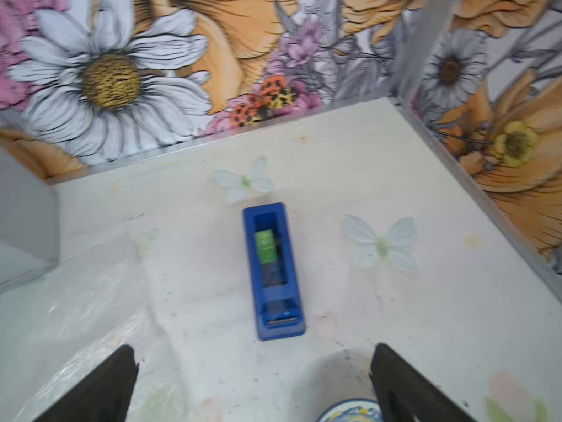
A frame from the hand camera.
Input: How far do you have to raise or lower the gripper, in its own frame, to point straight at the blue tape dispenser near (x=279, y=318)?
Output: down: 13.2 cm
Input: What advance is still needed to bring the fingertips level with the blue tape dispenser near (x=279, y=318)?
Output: 13.3 cm
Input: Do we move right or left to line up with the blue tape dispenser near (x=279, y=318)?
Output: right
